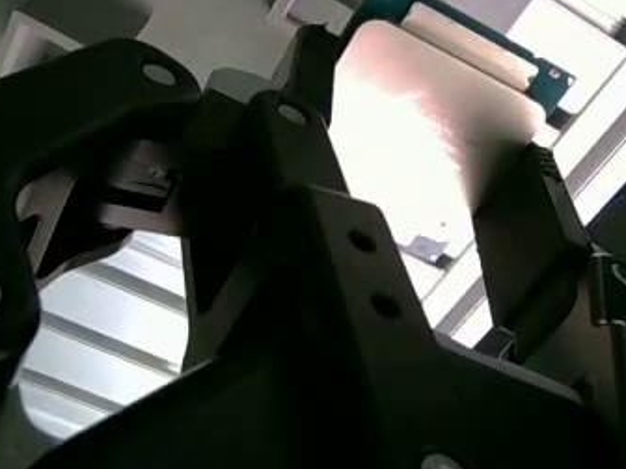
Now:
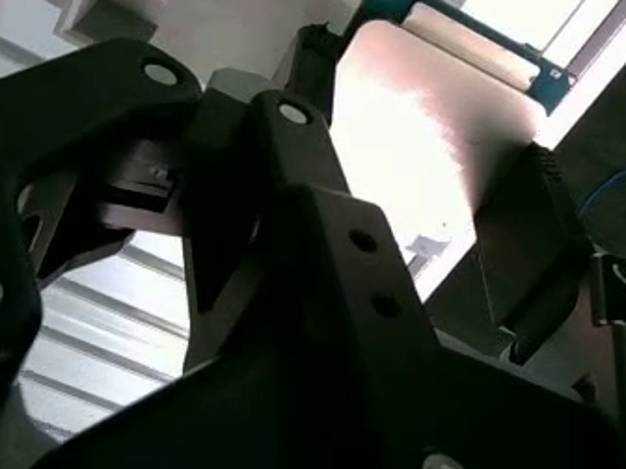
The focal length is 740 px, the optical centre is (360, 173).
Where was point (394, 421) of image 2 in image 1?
on the gripper
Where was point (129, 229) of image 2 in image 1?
on the gripper
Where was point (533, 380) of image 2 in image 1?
on the gripper
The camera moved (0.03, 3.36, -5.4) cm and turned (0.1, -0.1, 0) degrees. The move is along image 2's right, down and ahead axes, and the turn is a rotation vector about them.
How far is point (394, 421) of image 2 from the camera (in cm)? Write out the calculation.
Same point in image 1: it moves with the camera, so can't triangulate
Depth by eye ≈ 6.5 cm
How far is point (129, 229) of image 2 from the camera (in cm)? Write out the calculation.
Same point in image 1: it moves with the camera, so can't triangulate
Depth by eye ≈ 11.0 cm
